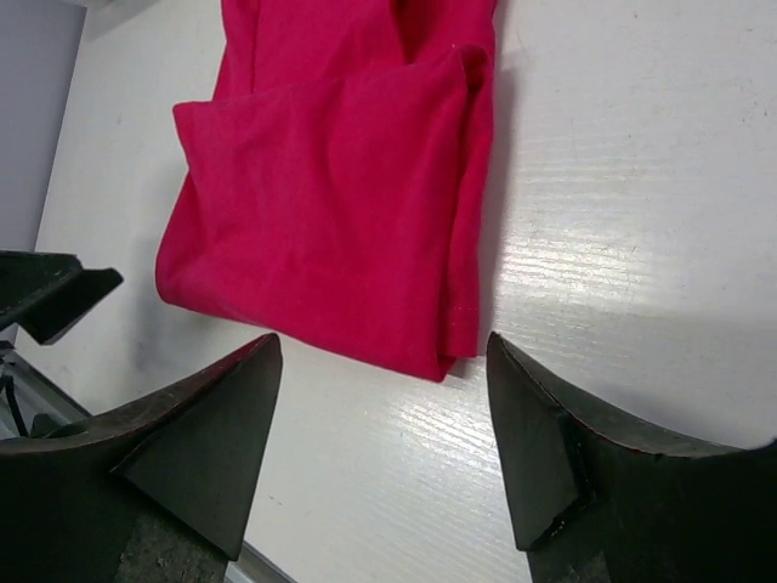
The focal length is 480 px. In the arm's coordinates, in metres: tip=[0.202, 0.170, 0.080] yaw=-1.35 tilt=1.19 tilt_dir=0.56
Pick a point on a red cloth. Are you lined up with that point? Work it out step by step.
Red cloth: at (324, 225)
Spot straight below the gripper: (496, 357)
Error right in the picture ≈ -0.088 m
Error up in the picture ≈ 0.072 m
Picture right, in the arm's axes = (cos(yaw), sin(yaw)) = (cos(-1.35), sin(-1.35)) = (0.219, -0.976)
Picture up, in the arm's axes = (-sin(yaw), cos(yaw)) = (0.976, 0.219)
Move = error right × picture right + error up × picture up = -0.088 × (0.219, -0.976) + 0.072 × (0.976, 0.219) = (0.051, 0.102) m
Target = tip + move = (0.202, 0.170) + (0.051, 0.102) = (0.253, 0.272) m
Distance to move = √(0.051² + 0.102²) = 0.114 m
Lined up (within 0.02 m)? 0.114 ≥ 0.02, so no
